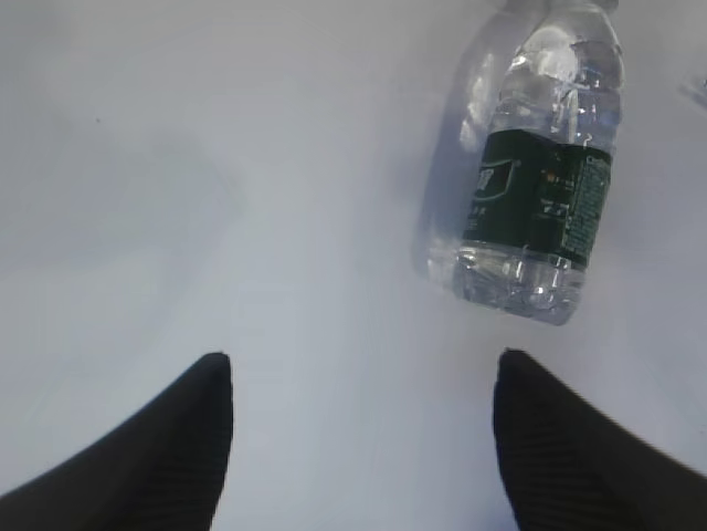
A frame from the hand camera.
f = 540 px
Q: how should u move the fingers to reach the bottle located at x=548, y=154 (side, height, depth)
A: right: 8.4 centimetres, then up: 2.4 centimetres, then forward: 14.2 centimetres
